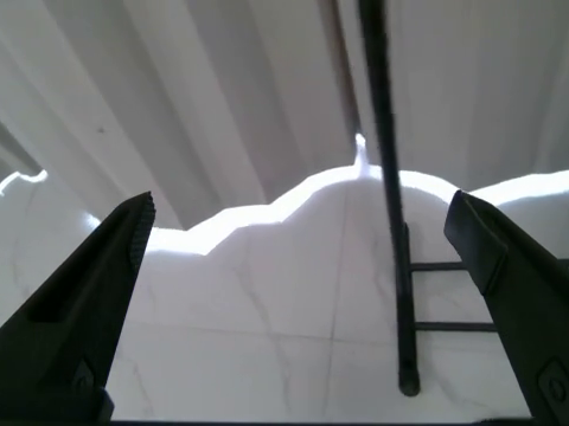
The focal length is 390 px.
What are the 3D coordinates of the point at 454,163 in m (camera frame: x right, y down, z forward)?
(0.375, -0.108, 0.866)

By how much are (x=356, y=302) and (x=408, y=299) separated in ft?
0.37

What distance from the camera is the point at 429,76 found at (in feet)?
2.38

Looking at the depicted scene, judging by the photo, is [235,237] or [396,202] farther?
[235,237]

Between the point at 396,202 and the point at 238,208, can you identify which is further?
the point at 238,208

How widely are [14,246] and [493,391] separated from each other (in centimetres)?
140.9

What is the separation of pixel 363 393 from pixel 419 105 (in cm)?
58.2

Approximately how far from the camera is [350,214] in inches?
39.68

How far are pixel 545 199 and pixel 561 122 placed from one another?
0.20 meters

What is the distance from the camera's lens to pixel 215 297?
3.128ft

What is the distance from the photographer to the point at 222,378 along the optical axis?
83.3 cm

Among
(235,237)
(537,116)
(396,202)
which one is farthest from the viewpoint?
(235,237)

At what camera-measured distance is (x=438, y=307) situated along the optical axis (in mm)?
826

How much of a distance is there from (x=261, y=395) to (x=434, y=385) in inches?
13.49

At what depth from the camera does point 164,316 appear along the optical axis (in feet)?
3.11

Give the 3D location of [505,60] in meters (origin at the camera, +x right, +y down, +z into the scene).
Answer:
(0.379, -0.262, 0.673)

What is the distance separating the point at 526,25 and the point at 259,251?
2.347 feet

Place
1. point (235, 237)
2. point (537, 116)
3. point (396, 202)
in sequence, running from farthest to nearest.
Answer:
point (235, 237) > point (537, 116) > point (396, 202)

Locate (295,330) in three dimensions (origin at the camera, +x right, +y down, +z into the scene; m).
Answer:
(0.024, 0.265, 0.864)

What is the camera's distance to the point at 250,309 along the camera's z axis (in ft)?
3.00

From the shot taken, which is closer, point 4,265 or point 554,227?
point 554,227

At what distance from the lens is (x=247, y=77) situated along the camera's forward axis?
30.77 inches

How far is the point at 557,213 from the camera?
0.87 metres
